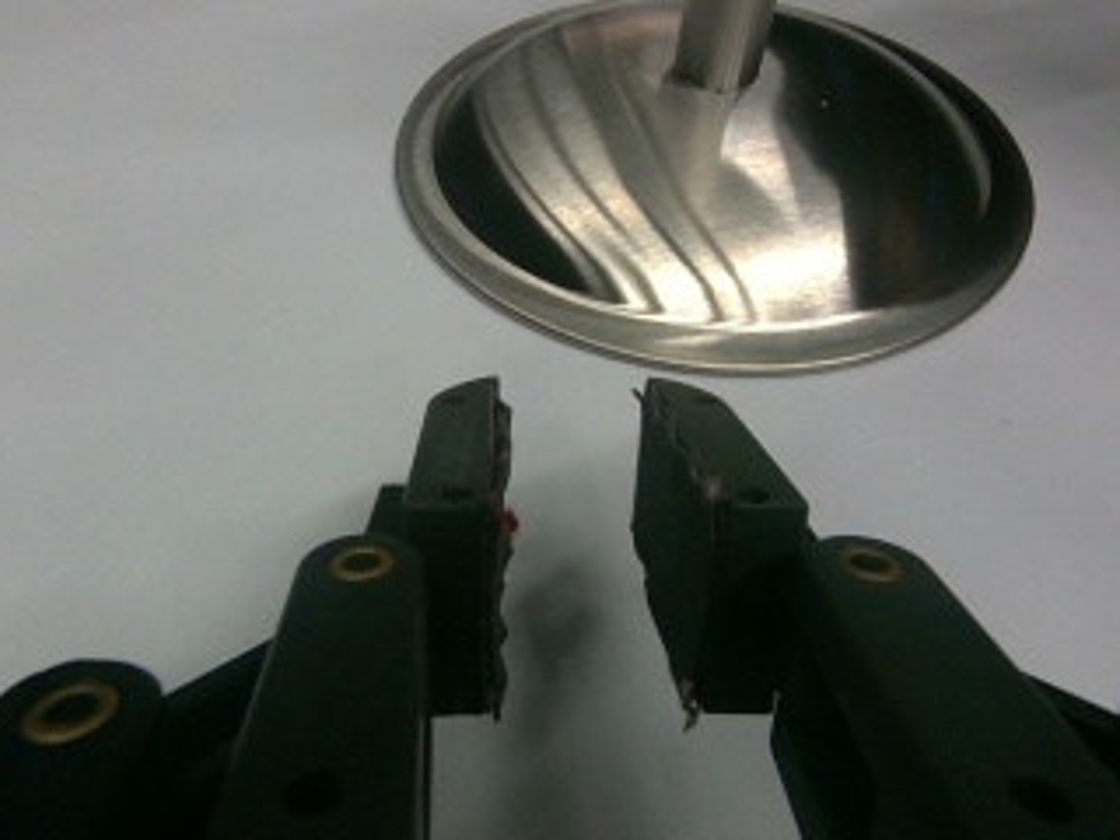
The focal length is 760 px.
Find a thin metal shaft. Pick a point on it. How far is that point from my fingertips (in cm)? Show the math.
Where the fingertips would meet: pixel (568, 434), depth ≈ 11.2 cm
Thin metal shaft: pixel (740, 40), depth ≈ 15.3 cm
Ahead = object depth - fingertip depth = 15.3 - 11.2 = 4.1 cm
Right of the fingertips ≈ 3.9 cm
Down from the fingertips ≈ -7.9 cm
Total distance = sqrt(ahead^2 + right^2 + down^2) = sqrt(4.1^2 + 3.9^2 + (-7.9)^2) = 9.7 cm
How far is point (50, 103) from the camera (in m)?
0.207
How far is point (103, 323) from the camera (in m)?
0.156
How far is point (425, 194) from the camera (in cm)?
17.1
